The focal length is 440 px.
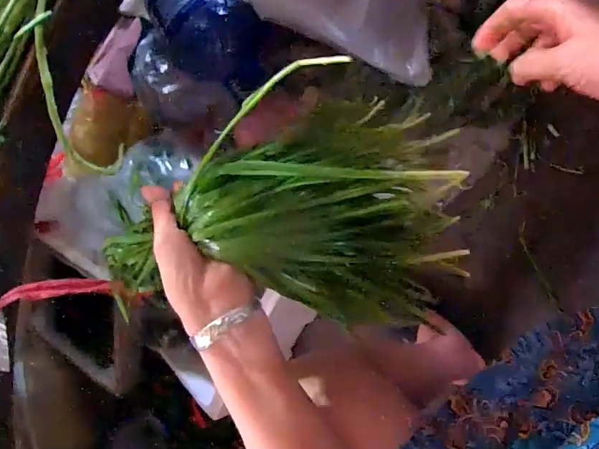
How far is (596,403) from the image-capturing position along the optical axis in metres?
0.354

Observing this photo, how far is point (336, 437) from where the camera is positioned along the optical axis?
1.144 feet

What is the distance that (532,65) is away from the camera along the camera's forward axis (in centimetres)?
24.8

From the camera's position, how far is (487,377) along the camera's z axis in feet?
1.336

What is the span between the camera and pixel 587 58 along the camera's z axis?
21.2 cm
